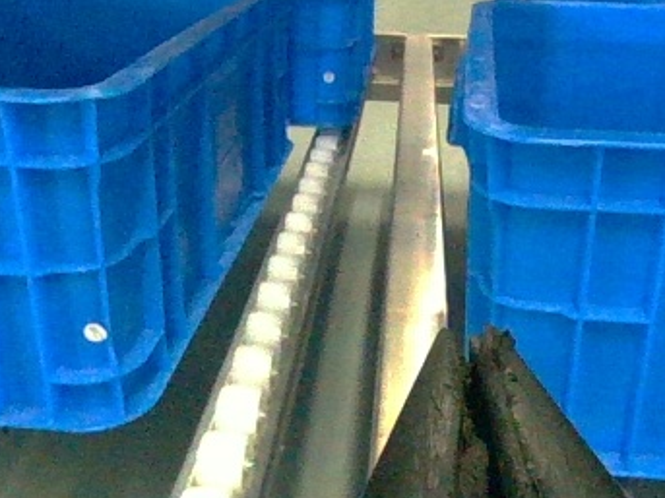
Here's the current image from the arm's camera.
Input: Along the viewing direction, how far away is the flat steel divider strip @ (x=411, y=264)? Round it.
Output: 0.51 metres
Input: Along the viewing direction, how far away is the roller track @ (x=264, y=342)? Round it.
Output: 0.47 metres
Input: Along the viewing direction, how far away is the surface at (x=18, y=396)? Round it.
Output: 0.37 metres
